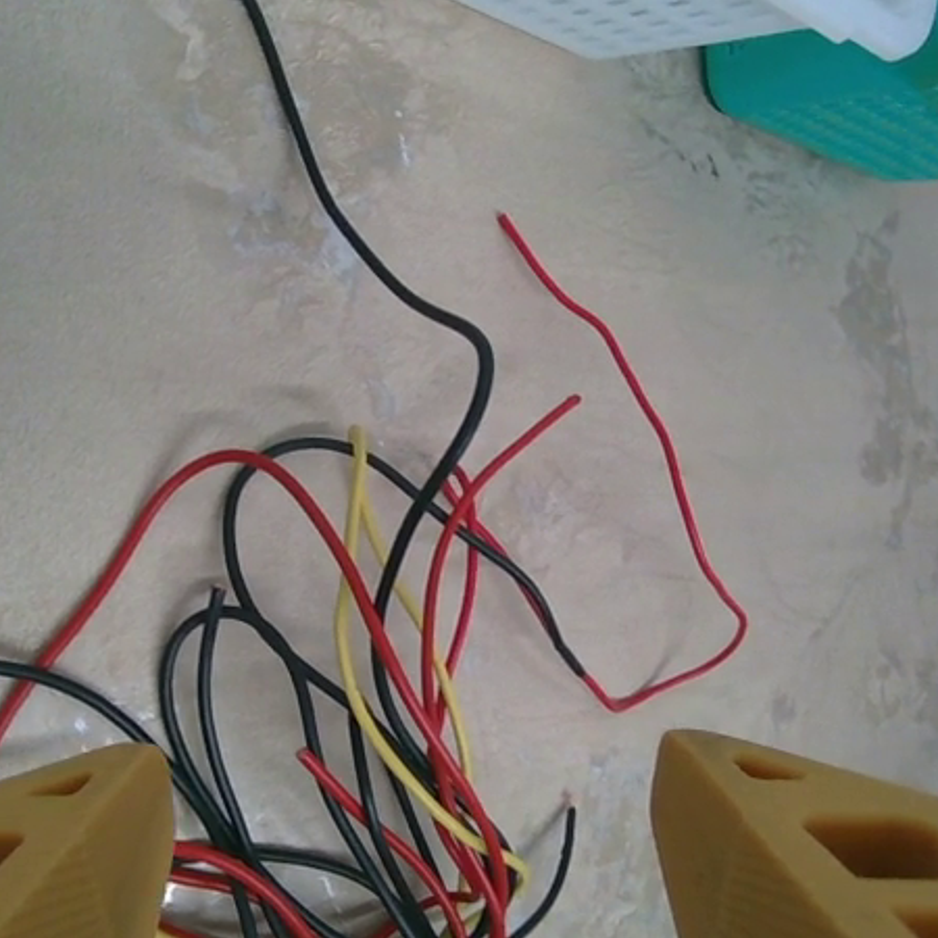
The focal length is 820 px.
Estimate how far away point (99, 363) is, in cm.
19.0
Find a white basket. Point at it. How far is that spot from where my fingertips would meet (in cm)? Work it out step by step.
Where the fingertips would meet: at (405, 770), depth: about 9.4 cm
White basket: at (599, 19), depth: about 25.6 cm
Ahead = object depth - fingertip depth = 25.6 - 9.4 = 16.2 cm
Right of the fingertips: about 6.3 cm
Down from the fingertips: about -17.8 cm
Total distance = sqrt(ahead^2 + right^2 + down^2) = sqrt(16.2^2 + 6.3^2 + (-17.8)^2) = 24.9 cm
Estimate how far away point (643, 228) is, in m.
0.328
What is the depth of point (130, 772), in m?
0.082
